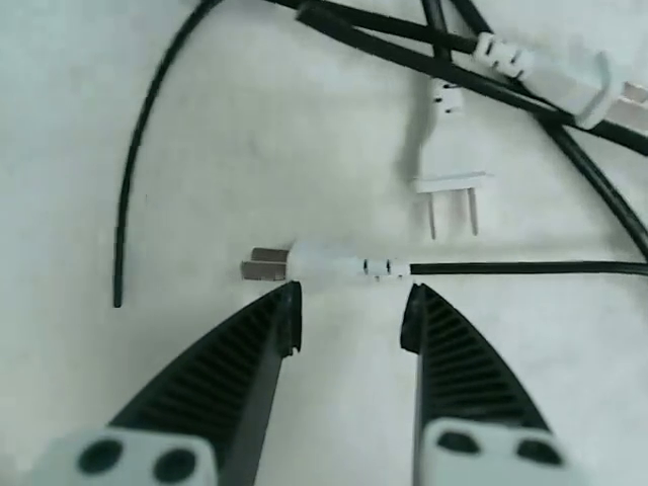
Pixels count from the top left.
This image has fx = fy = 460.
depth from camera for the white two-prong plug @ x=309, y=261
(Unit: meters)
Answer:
0.157 meters.
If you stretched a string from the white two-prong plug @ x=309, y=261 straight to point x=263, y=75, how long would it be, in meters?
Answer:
0.066 meters or so.
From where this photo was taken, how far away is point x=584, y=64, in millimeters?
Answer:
Approximately 132 millimeters.
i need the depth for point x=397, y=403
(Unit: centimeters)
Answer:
16.4 centimeters.
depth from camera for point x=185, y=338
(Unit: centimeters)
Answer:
17.8 centimeters.
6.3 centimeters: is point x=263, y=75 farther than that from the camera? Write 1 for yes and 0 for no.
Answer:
1
